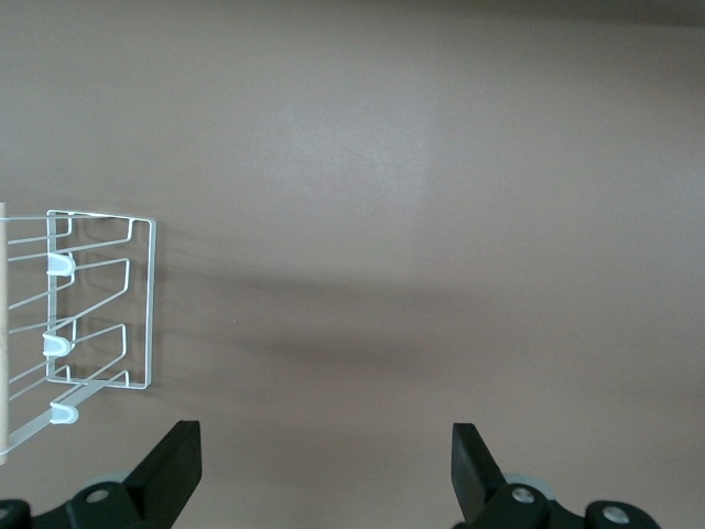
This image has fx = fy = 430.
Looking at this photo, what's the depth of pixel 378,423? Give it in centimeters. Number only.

58.6

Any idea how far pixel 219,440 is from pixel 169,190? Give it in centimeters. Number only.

34.4

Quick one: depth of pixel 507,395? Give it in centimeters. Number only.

58.1

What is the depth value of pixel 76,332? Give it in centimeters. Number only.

55.9

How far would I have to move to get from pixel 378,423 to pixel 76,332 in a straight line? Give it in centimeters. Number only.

42.1

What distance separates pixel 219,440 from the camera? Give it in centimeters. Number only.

58.9

